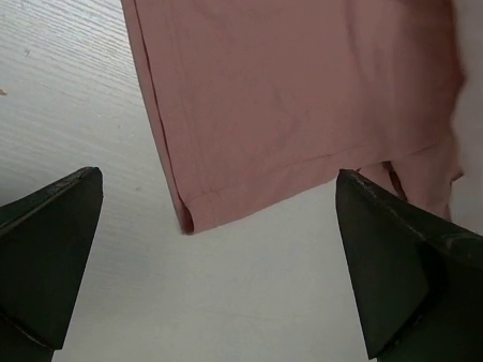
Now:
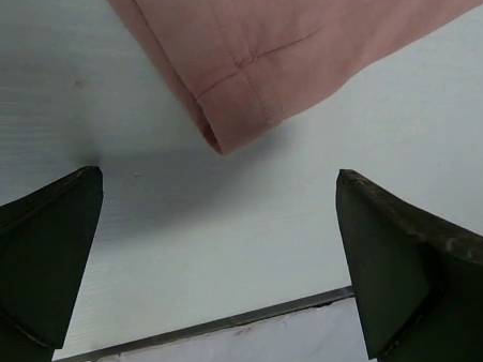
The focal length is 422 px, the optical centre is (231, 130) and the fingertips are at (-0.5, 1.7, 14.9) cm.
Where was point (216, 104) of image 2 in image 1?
[194, 206]
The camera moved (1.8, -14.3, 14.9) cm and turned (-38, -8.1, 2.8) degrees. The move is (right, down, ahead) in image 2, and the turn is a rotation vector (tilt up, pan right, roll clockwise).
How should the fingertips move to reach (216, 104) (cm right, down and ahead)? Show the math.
Match in image 1: (194, 206)
Lens distortion: small
Without the rotation = (194, 206) rotated by (38, 8.1, -2.8) degrees = (252, -92)
Disparity in y = -92 - 104 = -196 px
Pixels from centre = -92 - 130 = -222 px
Depth = (focal length * move down - pixels from centre * move ahead) / disparity = (422 * (-14.3) - (-222) * 14.9) / (-196) = (-6034.6 - (-3307.8)) / (-196) = -2726.8 / (-196) = 13.9 cm
Right of the camera = (x - centre x) * depth / focal length = (216 - 231) * 13.9 / 422 = -0.5 cm
Down from the camera = (y - centre y) * depth / focal length = (104 - 130) * 13.9 / 422 = -0.9 cm
From the fingertips = (right, down, depth) - fingertips = (-0.5, -0.9, 13.9) - (-0.5, 1.7, 14.9) = (0.0, -2.6, -1.0) cm
Between the fingers? no
